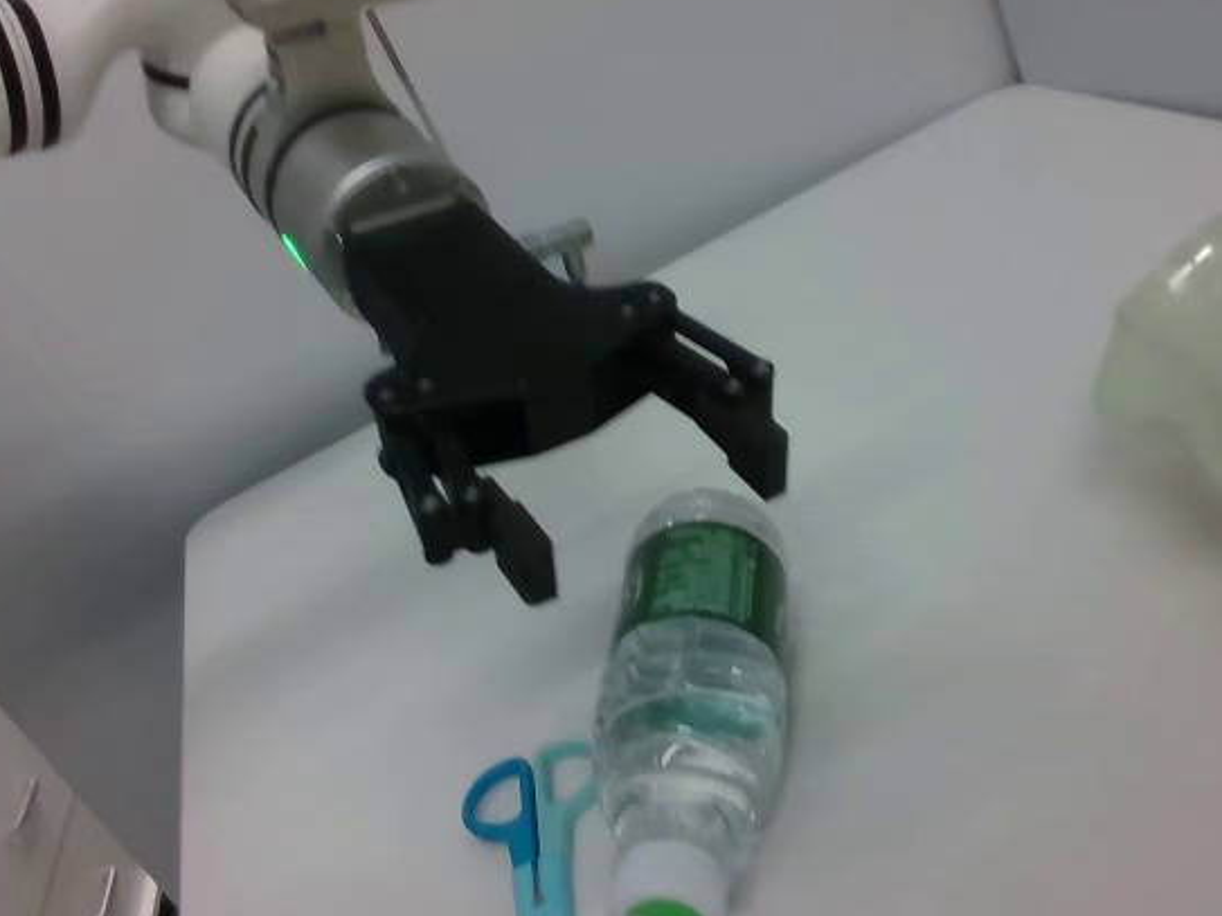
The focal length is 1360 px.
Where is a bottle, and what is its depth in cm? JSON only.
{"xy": [689, 741], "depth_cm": 39.8}
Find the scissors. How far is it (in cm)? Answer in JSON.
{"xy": [538, 833], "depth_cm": 45.8}
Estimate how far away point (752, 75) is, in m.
0.86
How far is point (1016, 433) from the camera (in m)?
0.55
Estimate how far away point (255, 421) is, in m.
0.84
